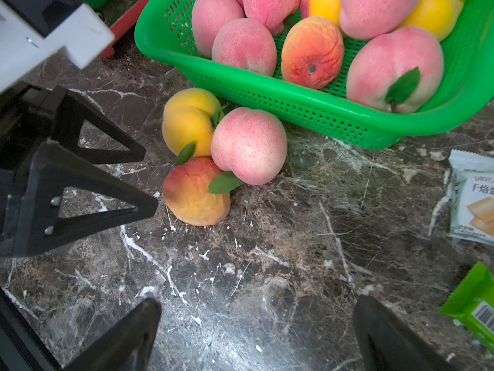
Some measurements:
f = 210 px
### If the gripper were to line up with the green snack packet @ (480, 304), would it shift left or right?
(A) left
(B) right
B

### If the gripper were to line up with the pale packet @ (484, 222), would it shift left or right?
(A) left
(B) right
B

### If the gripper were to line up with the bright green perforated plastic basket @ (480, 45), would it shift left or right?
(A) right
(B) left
A

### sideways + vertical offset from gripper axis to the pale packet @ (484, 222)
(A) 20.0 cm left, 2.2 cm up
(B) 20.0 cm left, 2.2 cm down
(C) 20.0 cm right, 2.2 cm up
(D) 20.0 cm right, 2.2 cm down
D

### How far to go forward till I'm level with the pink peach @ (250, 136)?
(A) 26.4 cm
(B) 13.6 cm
B

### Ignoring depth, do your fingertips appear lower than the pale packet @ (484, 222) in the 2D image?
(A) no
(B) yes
B

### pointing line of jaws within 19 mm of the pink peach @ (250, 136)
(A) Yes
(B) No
B

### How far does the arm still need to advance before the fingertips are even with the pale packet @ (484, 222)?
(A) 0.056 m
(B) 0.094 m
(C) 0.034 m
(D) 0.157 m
B

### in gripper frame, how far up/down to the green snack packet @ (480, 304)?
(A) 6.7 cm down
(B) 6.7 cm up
A

